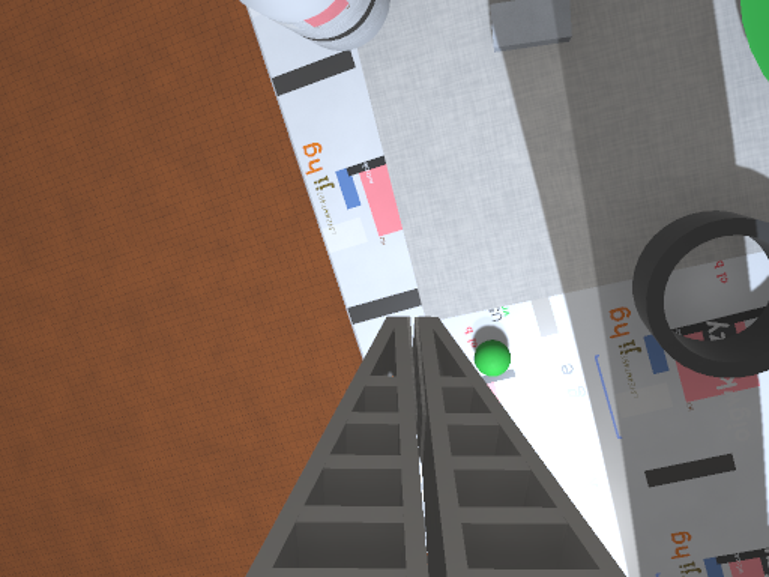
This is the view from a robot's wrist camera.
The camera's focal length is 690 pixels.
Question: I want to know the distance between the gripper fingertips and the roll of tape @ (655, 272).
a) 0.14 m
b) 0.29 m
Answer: b) 0.29 m

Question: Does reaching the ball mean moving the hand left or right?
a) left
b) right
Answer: b) right

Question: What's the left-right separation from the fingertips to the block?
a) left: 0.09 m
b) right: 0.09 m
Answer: b) right: 0.09 m

